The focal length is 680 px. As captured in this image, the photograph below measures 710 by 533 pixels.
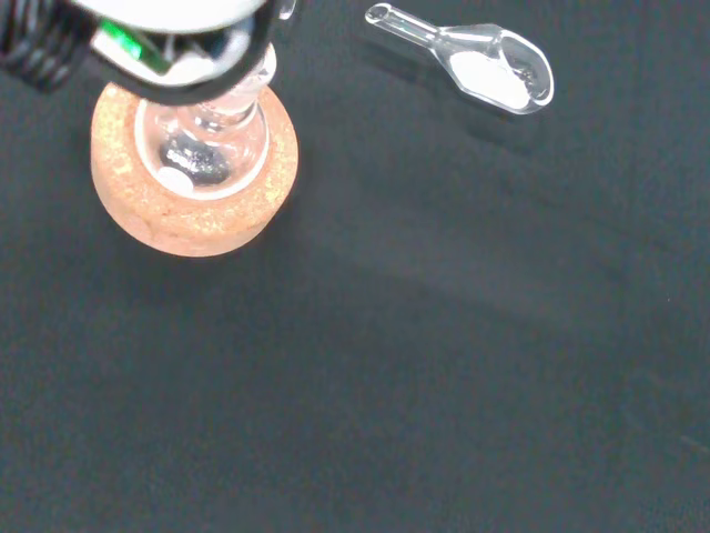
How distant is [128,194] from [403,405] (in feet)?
0.474

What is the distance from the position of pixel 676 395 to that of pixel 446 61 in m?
0.211

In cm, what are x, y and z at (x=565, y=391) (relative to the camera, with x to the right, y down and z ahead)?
(10.1, 6.0, 33.2)

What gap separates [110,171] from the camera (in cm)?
24.8

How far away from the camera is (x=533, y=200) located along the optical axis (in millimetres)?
355

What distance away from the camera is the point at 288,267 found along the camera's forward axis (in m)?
0.295

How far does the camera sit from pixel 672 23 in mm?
435

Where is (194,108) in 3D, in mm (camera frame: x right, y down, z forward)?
(-55, -53, 228)

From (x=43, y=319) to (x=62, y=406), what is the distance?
0.109 ft

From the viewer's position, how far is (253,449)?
0.884ft

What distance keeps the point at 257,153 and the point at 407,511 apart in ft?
0.526

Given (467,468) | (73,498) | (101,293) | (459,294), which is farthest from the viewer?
(459,294)

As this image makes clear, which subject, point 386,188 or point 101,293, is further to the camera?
point 386,188

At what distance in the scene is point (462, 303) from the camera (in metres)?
0.323

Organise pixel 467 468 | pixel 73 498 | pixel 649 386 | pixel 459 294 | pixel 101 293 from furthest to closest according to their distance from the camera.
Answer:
pixel 649 386
pixel 459 294
pixel 467 468
pixel 101 293
pixel 73 498

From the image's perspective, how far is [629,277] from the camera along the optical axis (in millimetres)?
367

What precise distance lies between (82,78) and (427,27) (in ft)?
0.556

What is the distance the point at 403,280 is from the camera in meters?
0.314

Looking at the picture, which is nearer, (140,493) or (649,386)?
(140,493)

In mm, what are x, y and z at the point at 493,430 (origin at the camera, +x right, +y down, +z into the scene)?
(62, 75, 312)

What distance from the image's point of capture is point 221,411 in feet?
0.882

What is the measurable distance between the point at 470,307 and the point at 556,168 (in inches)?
3.91

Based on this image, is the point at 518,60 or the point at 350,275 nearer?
the point at 350,275
